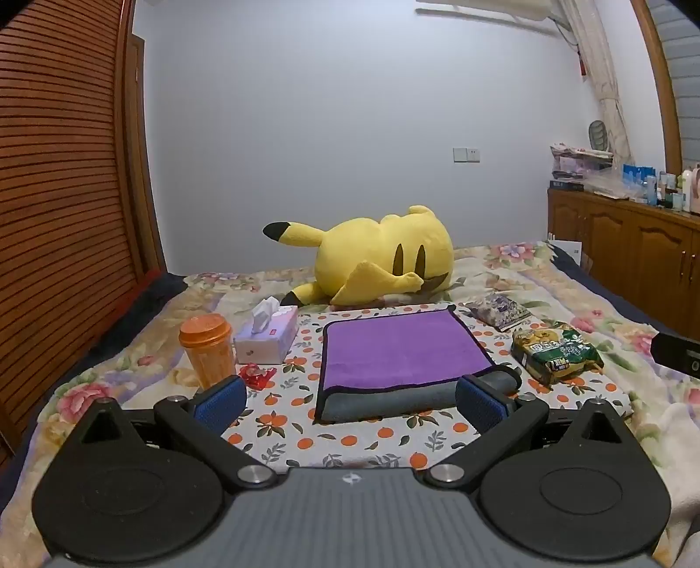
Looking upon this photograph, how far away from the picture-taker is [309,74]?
1.572 metres

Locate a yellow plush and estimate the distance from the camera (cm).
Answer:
[381, 258], 85.6 cm

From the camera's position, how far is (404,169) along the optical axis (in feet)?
5.914

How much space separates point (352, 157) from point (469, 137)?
0.736 metres

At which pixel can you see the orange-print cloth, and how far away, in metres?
(372, 441), 0.392 metres

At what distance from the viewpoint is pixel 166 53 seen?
1.426 metres

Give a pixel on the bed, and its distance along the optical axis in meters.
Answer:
(569, 280), 0.912 meters

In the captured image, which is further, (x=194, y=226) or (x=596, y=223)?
(x=194, y=226)

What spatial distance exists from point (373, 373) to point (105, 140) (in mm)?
1035

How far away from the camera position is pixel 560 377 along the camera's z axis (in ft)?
1.497

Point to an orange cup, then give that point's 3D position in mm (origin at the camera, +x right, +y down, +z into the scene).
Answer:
(208, 354), at (-209, 75, 434)

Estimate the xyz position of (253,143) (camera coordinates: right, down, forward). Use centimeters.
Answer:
(-59.6, -95.7, 172.0)

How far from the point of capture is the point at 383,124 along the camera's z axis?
170.1cm

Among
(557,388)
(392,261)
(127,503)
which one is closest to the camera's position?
(127,503)

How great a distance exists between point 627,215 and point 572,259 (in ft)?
1.730

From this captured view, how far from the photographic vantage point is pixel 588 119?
159.5 cm

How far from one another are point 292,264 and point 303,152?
27.37 inches

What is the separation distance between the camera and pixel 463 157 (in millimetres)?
1767

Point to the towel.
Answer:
(405, 350)

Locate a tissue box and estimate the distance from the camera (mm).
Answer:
(267, 337), 580 mm

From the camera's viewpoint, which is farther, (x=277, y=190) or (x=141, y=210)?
(x=277, y=190)

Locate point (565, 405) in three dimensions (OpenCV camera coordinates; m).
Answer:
(0.313, 0.152, 0.390)

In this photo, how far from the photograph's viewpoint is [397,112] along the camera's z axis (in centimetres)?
167.4
